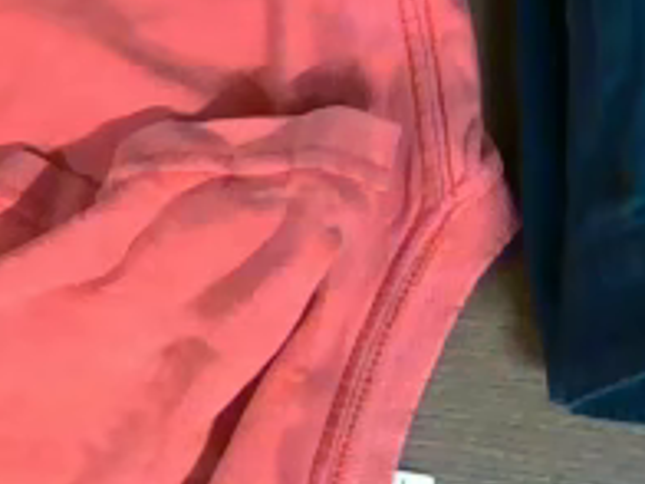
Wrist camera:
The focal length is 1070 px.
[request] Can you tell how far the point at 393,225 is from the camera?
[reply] about 12.4 inches
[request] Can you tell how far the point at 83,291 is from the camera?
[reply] about 12.2 inches
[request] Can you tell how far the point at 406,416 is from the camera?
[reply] about 12.0 inches
